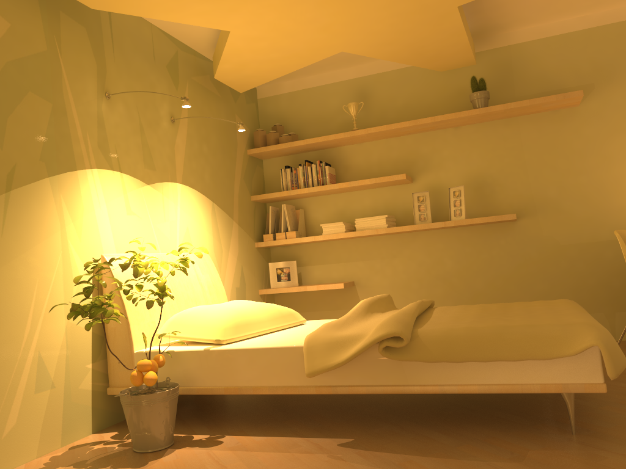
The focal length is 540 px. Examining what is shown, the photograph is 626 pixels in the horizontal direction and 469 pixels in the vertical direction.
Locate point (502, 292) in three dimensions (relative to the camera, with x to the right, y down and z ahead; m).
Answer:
(1.46, 0.44, 4.17)

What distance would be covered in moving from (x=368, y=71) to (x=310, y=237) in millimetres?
1506

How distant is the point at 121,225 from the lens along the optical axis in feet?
10.0

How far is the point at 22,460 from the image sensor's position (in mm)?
2310

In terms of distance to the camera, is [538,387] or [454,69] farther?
[454,69]

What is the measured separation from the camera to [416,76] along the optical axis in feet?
14.6

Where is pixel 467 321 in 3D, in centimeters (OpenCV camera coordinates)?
(68, 38, 239)

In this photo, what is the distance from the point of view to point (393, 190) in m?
4.50

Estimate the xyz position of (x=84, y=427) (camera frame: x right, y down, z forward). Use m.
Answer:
(-1.11, 0.94, 2.65)

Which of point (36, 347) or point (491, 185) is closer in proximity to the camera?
point (36, 347)

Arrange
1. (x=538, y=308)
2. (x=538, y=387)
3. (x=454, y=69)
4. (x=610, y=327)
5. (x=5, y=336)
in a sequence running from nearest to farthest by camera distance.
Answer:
(x=538, y=387) < (x=5, y=336) < (x=538, y=308) < (x=610, y=327) < (x=454, y=69)

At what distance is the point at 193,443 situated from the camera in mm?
2396

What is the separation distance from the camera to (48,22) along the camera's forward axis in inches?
107

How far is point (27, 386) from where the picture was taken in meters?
2.37

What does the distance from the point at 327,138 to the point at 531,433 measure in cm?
285

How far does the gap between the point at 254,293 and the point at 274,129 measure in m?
1.44

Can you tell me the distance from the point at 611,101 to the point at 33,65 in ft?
12.3

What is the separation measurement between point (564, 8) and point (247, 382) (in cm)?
340

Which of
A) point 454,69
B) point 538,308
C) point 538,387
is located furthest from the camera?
point 454,69

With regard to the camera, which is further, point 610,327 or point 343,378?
point 610,327

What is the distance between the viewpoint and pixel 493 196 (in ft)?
13.8

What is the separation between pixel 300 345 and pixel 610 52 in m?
3.27

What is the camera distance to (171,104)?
365 centimetres
